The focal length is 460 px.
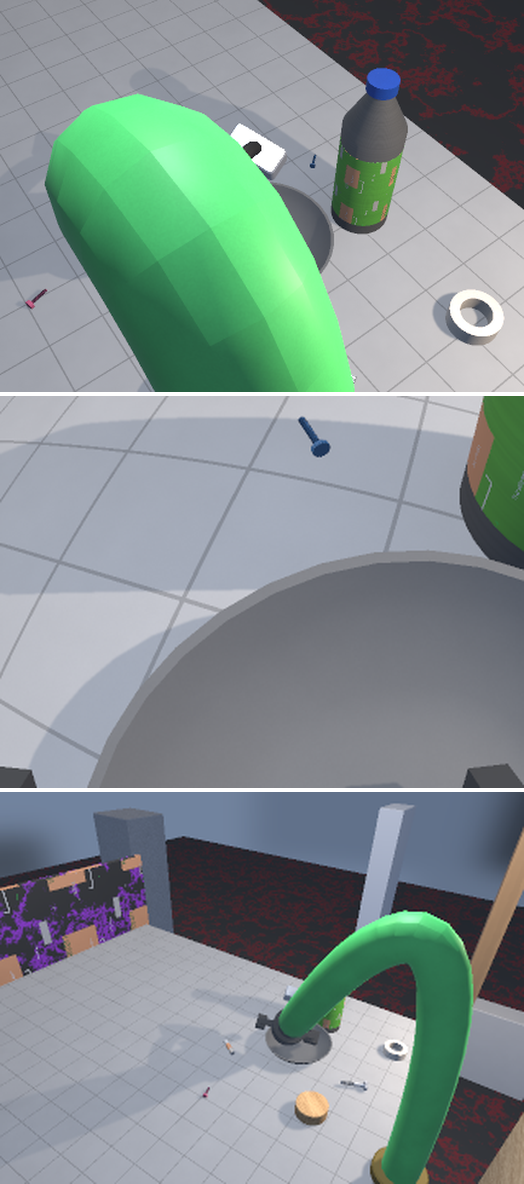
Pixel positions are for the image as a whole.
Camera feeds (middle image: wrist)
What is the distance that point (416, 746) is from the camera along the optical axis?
4.38 inches

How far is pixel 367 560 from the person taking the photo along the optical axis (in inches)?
4.17

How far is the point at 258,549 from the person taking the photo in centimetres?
15.1

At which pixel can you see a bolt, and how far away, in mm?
[319, 447], 161 mm

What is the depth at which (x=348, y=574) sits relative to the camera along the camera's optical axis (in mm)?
107

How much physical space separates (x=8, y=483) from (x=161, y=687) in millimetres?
155

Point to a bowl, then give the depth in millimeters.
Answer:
(354, 776), 110 millimeters

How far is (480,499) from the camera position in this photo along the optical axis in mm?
127

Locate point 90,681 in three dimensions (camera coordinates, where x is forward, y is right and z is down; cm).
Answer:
(14.0, -5.6, 2.9)

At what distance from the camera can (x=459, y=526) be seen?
0.14 m

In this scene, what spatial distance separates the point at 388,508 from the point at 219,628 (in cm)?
7.9

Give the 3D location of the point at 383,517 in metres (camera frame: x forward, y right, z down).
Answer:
(0.149, 0.041, -0.025)

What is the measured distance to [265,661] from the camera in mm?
112

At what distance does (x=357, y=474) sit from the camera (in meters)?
0.16

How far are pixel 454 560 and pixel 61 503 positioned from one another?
154mm

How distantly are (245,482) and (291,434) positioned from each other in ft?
0.10
